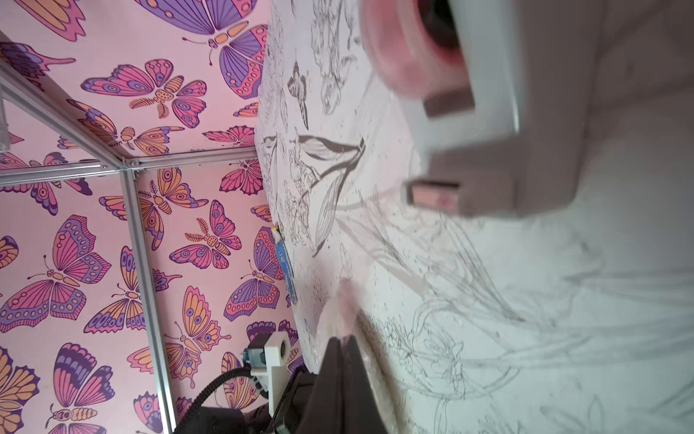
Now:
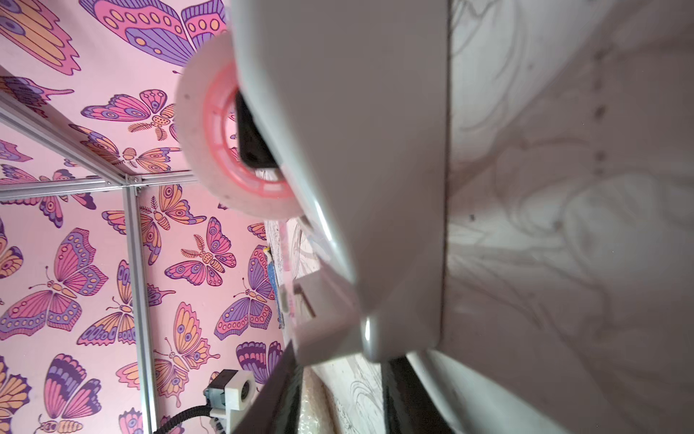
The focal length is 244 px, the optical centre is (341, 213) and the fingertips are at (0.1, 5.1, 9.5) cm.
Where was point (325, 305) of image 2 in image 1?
[470, 173]
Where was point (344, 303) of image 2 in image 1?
[494, 165]
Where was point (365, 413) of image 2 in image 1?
[438, 328]
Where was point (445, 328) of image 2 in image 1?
[582, 175]
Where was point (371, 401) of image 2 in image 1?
[449, 313]
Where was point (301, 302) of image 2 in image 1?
[428, 191]
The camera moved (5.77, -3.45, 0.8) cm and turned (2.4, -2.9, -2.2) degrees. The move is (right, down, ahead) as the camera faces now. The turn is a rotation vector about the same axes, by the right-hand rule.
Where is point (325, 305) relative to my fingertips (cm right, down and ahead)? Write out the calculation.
In image 1: (470, 173)
Lens distortion: small
Corrected for the turn = (470, 173) rotated by (-2.4, 2.9, 2.2) degrees = (487, 188)
Disparity in x = 487 − 325 = 162 px
Pixels from centre = 487 − 341 = 146 px
Depth = (focal length × move right − pixels from centre × move ahead) ÷ disparity = (244 × 5.77 − 146 × 0.8) ÷ 162 = (1407.88 − 116.8) ÷ 162 = 1291.08 ÷ 162 = 8.0 cm
Right of the camera ≈ -0.5 cm
Down from the camera ≈ 2.8 cm
Offset = (right, down, depth) − fingertips = (-0.5, 2.8, 8.0) − (0.1, 5.1, 9.5) = (-0.6, -2.3, -1.5) cm
Between the fingers? no
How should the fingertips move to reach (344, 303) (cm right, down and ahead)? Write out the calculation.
In image 1: (494, 165)
Lens distortion: small
Corrected for the turn = (494, 165) rotated by (-2.4, 2.9, 2.2) degrees = (512, 180)
Disparity in x = 512 − 344 = 168 px
Pixels from centre = 512 − 341 = 171 px
Depth = (focal length × move right − pixels from centre × move ahead) ÷ disparity = (244 × 5.77 − 171 × 0.8) ÷ 168 = (1407.88 − 136.8) ÷ 168 = 1271.08 ÷ 168 = 7.6 cm
Right of the camera ≈ 0.1 cm
Down from the camera ≈ 2.6 cm
Offset = (right, down, depth) − fingertips = (0.1, 2.6, 7.6) − (0.1, 5.1, 9.5) = (0.0, -2.5, -1.9) cm
Between the fingers? no
